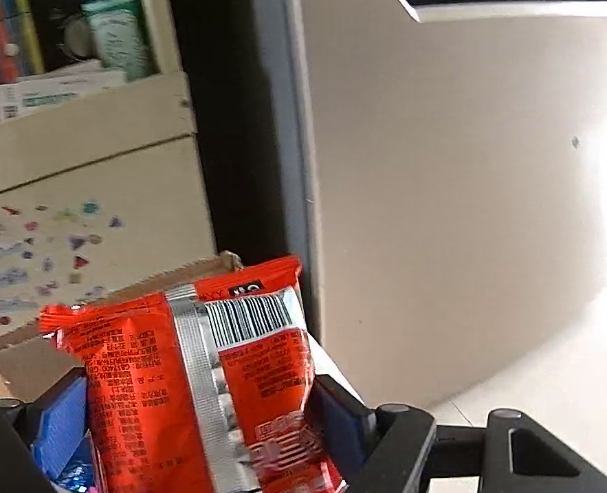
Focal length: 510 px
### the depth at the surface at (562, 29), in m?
Estimated at 0.450 m.

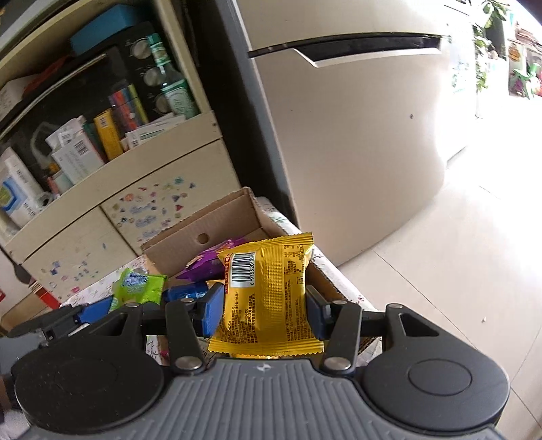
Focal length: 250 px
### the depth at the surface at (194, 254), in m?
Estimated at 0.393 m.

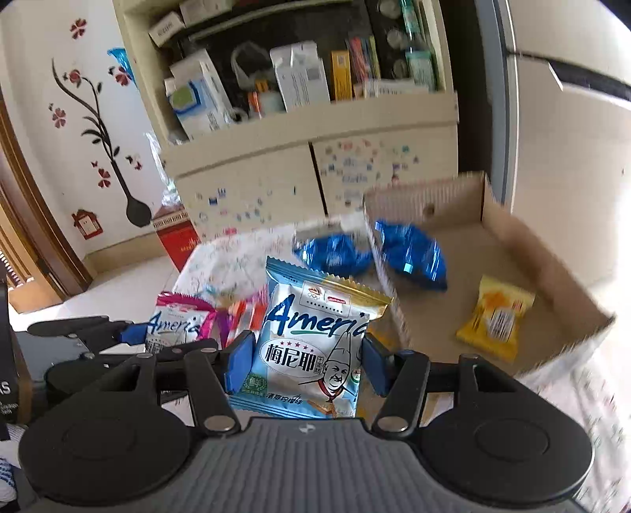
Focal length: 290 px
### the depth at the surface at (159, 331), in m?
Estimated at 0.215 m.

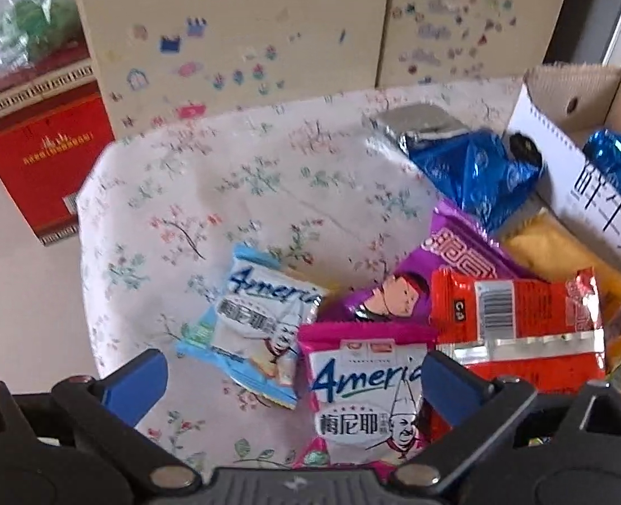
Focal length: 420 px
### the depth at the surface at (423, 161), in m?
Estimated at 0.298 m.

